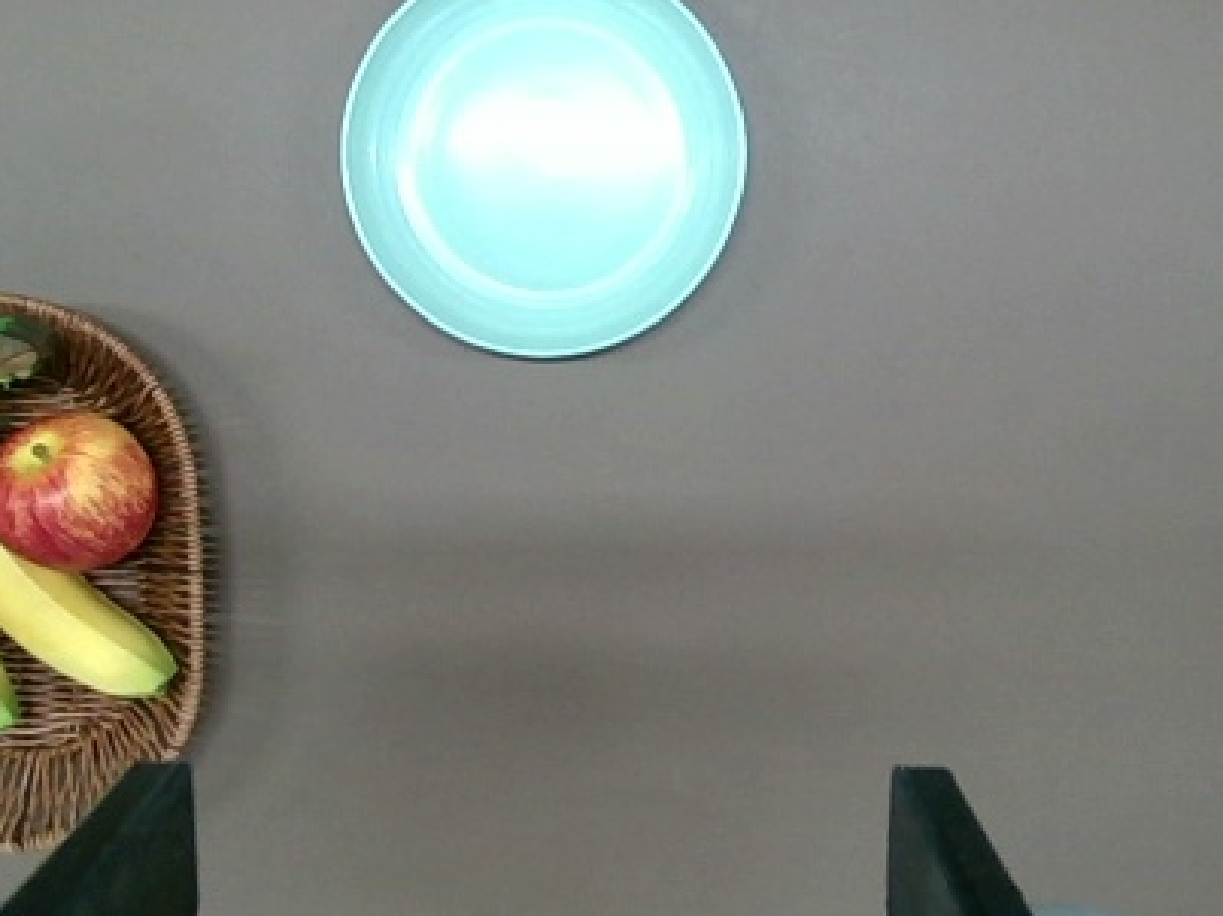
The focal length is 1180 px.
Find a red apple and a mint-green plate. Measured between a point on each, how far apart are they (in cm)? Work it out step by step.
Red apple: at (68, 489), depth: about 53.2 cm
Mint-green plate: at (547, 153), depth: about 58.7 cm
Offset across the image: about 26.9 cm
Depth offset = 58.7 - 53.2 = 5.5 cm
Distance = sqrt(offset across the image^2 + depth offset^2) = sqrt(26.9^2 + 5.5^2) = 27.5 cm
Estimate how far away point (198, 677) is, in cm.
58.0
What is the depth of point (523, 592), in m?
0.608
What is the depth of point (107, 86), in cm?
59.3
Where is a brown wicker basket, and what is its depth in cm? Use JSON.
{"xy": [37, 759], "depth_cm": 60.3}
